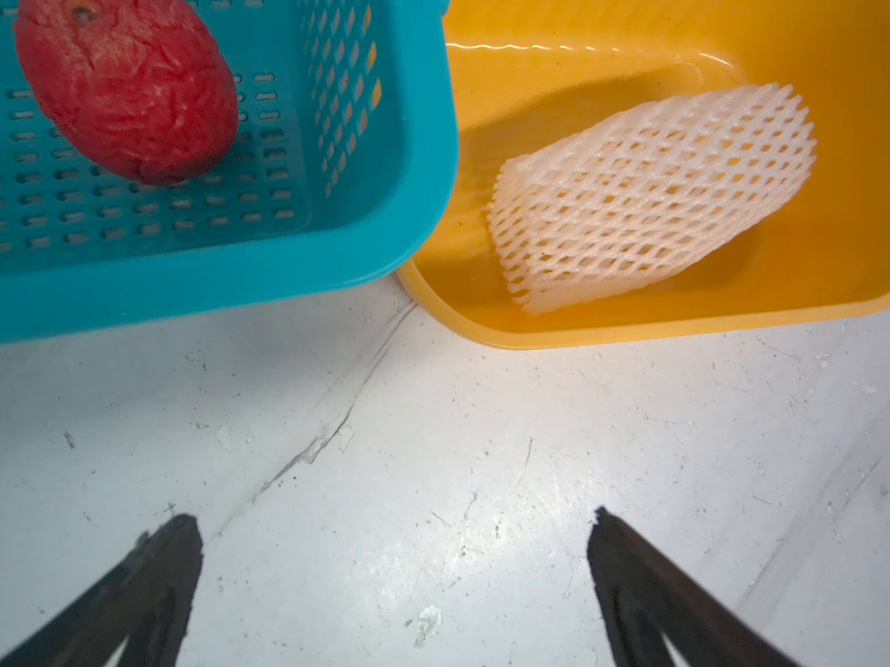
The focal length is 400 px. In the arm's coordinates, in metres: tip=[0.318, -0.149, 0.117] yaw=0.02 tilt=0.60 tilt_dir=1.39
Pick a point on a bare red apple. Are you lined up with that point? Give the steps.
Bare red apple: pixel (125, 78)
Going straight down, the gripper lands at: (373, 451)
Gap right in the image ≈ -0.086 m
Gap up in the image ≈ 0.126 m
Image right, in the arm's axes = (cos(yaw), sin(yaw)) = (cos(0.02), sin(0.02)) = (1.000, 0.020)
Image up, in the arm's axes = (-sin(yaw), cos(yaw)) = (-0.020, 1.000)
Move = gap right × image right + gap up × image up = -0.086 × (1.000, 0.020) + 0.126 × (-0.020, 1.000) = (-0.089, 0.124) m
New position = tip + move = (0.318, -0.149) + (-0.089, 0.124) = (0.229, -0.025) m
Distance to move = √((-0.089)² + 0.124²) = 0.153 m
Lined up (within 0.02 m)? 0.153 ≥ 0.02, so no
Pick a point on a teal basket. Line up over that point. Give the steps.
Teal basket: pixel (397, 152)
Going straight down, the gripper lands at: (373, 451)
Gap right in the image ≈ -0.001 m
Gap up in the image ≈ 0.089 m
Image right, in the arm's axes = (cos(yaw), sin(yaw)) = (cos(0.02), sin(0.02)) = (1.000, 0.020)
Image up, in the arm's axes = (-sin(yaw), cos(yaw)) = (-0.020, 1.000)
Move = gap right × image right + gap up × image up = -0.001 × (1.000, 0.020) + 0.089 × (-0.020, 1.000) = (-0.003, 0.089) m
New position = tip + move = (0.318, -0.149) + (-0.003, 0.089) = (0.315, -0.060) m
Distance to move = √((-0.003)² + 0.089²) = 0.089 m
Lined up before the move (within 0.02 m)? 0.089 ≥ 0.02, so no
